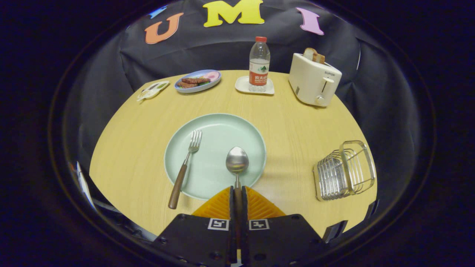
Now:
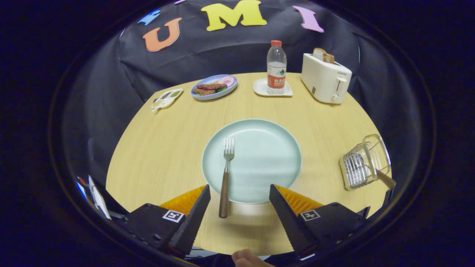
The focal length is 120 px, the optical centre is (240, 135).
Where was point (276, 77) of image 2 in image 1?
[257, 74]
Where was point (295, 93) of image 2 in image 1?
[277, 92]
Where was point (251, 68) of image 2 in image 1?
[240, 65]
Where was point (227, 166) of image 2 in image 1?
[188, 158]
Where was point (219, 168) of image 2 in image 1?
[180, 159]
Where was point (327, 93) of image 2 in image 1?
[311, 94]
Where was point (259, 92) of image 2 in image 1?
[239, 88]
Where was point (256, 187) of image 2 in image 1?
[214, 183]
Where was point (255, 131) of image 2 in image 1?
[224, 126]
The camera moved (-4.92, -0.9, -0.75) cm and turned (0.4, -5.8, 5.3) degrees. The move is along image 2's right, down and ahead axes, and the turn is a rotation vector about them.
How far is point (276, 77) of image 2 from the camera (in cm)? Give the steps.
Same point in image 1: (257, 74)
Lens distortion: too large to triangulate
Depth by eye ~ 33.0 cm
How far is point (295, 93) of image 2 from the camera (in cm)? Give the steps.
Same point in image 1: (277, 92)
Lens distortion: too large to triangulate
Depth by eye ~ 39.4 cm
